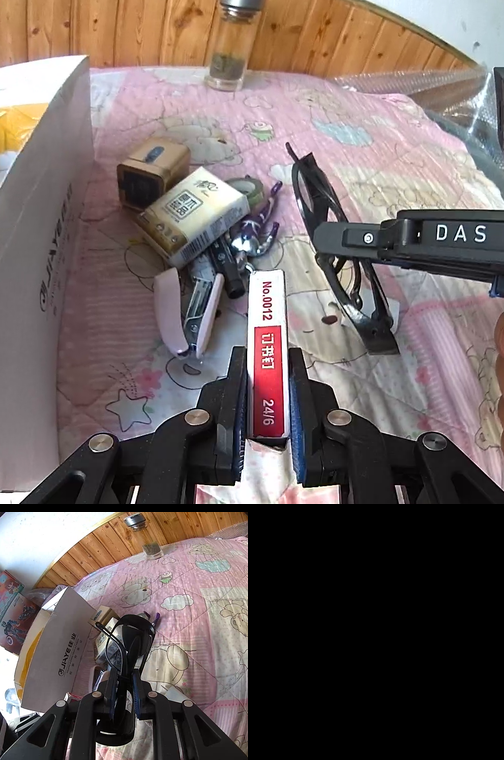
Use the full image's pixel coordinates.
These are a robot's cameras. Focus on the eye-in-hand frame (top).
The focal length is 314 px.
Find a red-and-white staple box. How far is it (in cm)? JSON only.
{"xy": [264, 309], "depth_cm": 11.7}
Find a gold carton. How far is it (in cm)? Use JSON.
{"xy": [151, 175], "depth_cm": 22.7}
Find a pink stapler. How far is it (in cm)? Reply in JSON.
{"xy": [191, 316], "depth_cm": 19.3}
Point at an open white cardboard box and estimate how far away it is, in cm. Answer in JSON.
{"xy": [14, 253], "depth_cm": 11.5}
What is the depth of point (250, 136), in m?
0.376
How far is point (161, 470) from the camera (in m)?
0.058
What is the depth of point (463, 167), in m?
0.529
